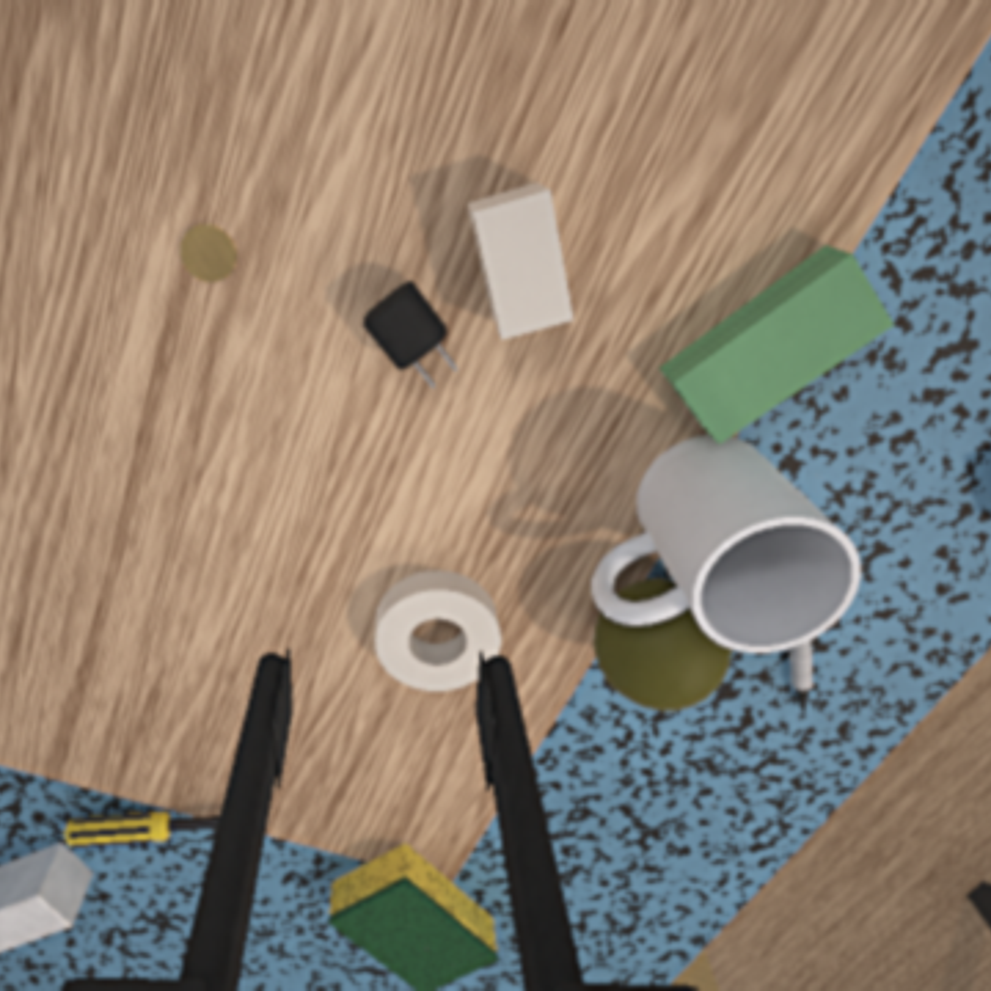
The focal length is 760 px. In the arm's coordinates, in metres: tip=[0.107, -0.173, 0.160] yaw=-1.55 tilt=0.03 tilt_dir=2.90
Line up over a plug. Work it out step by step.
Plug: at (406, 328)
Where the gripper would land: (391, 359)
Offset right in the image ≈ 0.006 m
Offset up in the image ≈ 0.015 m
Image right, in the arm's axes = (cos(yaw), sin(yaw)) = (cos(-1.55), sin(-1.55)) = (0.021, -1.000)
Image up, in the arm's axes = (-sin(yaw), cos(yaw)) = (1.000, 0.021)
Move = offset right × image right + offset up × image up = 0.006 × (0.021, -1.000) + 0.015 × (1.000, 0.021) = (0.015, -0.006) m
Goal = tip + move = (0.107, -0.173) + (0.015, -0.006) = (0.122, -0.179) m
Length of the move = √(0.015² + (-0.006)²) = 0.016 m
Lined up before the move (within 0.02 m)? 0.016 < 0.02, so yes
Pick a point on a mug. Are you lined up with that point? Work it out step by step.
Mug: at (758, 573)
Where the gripper would land: (391, 359)
Offset right in the image ≈ 0.179 m
Offset up in the image ≈ -0.100 m
Image right, in the arm's axes = (cos(yaw), sin(yaw)) = (cos(-1.55), sin(-1.55)) = (0.021, -1.000)
Image up, in the arm's axes = (-sin(yaw), cos(yaw)) = (1.000, 0.021)
Move = offset right × image right + offset up × image up = 0.179 × (0.021, -1.000) + (-0.100) × (1.000, 0.021) = (-0.096, -0.181) m
Goal = tip + move = (0.107, -0.173) + (-0.096, -0.181) = (0.011, -0.354) m
Length of the move = √((-0.096)² + (-0.181)²) = 0.205 m
Lined up (within 0.02 m)? 0.205 ≥ 0.02, so no
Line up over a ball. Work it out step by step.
Ball: at (659, 653)
Where the gripper would land: (391, 359)
Offset right in the image ≈ 0.129 m
Offset up in the image ≈ -0.130 m
Image right, in the arm's axes = (cos(yaw), sin(yaw)) = (cos(-1.55), sin(-1.55)) = (0.021, -1.000)
Image up, in the arm's axes = (-sin(yaw), cos(yaw)) = (1.000, 0.021)
Move = offset right × image right + offset up × image up = 0.129 × (0.021, -1.000) + (-0.130) × (1.000, 0.021) = (-0.127, -0.132) m
Goal = tip + move = (0.107, -0.173) + (-0.127, -0.132) = (-0.020, -0.305) m
Length of the move = √((-0.127)² + (-0.132)²) = 0.183 m
Lined up before the move (within 0.02 m)? 0.183 ≥ 0.02, so no
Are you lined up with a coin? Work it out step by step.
Coin: at (207, 251)
Where the gripper would land: (391, 359)
Offset right in the image ≈ -0.081 m
Offset up in the image ≈ 0.042 m
Image right, in the arm's axes = (cos(yaw), sin(yaw)) = (cos(-1.55), sin(-1.55)) = (0.021, -1.000)
Image up, in the arm's axes = (-sin(yaw), cos(yaw)) = (1.000, 0.021)
Move = offset right × image right + offset up × image up = -0.081 × (0.021, -1.000) + 0.042 × (1.000, 0.021) = (0.040, 0.082) m
Goal = tip + move = (0.107, -0.173) + (0.040, 0.082) = (0.147, -0.091) m
Length of the move = √(0.040² + 0.082²) = 0.091 m
Lined up (within 0.02 m)? 0.091 ≥ 0.02, so no
